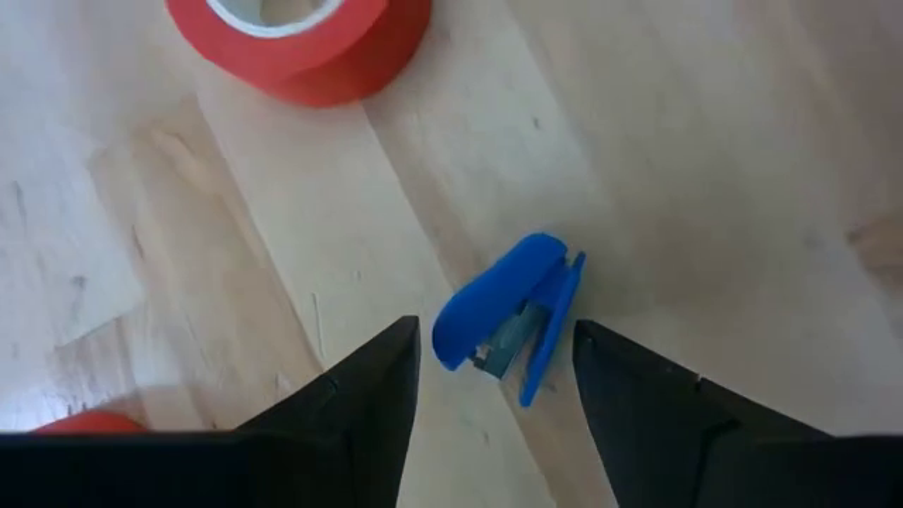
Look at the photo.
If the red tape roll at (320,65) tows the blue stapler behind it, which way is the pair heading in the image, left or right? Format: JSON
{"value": "left"}
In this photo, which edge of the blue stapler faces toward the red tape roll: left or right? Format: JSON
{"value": "left"}
